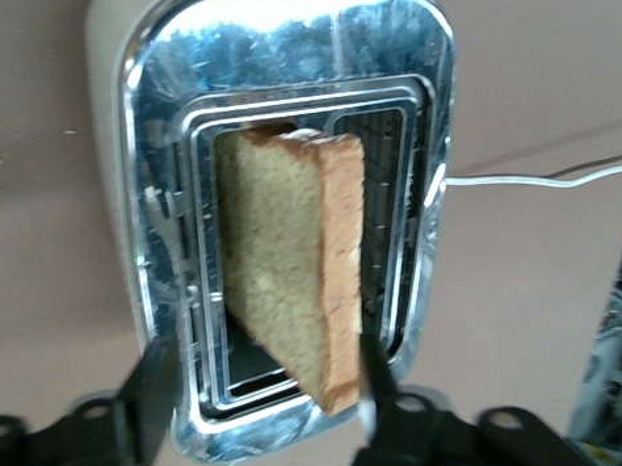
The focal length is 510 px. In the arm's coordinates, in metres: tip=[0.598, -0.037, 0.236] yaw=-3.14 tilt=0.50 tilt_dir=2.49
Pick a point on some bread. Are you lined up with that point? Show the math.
Bread: at (288, 187)
Spot straight below the gripper: (217, 262)
Offset right in the image ≈ 0.021 m
Offset up in the image ≈ 0.044 m
Image right, in the arm's axes = (cos(yaw), sin(yaw)) = (cos(-3.14), sin(-3.14)) = (-1.000, -0.002)
Image up, in the arm's axes = (-sin(yaw), cos(yaw)) = (0.002, -1.000)
Move = offset right × image right + offset up × image up = 0.021 × (-1.000, -0.002) + 0.044 × (0.002, -1.000) = (-0.021, -0.044) m
Goal = tip + move = (0.598, -0.037) + (-0.021, -0.044) = (0.577, -0.081) m
Length of the move = √((-0.021)² + (-0.044)²) = 0.049 m
Lined up (within 0.02 m)? 0.049 ≥ 0.02, so no
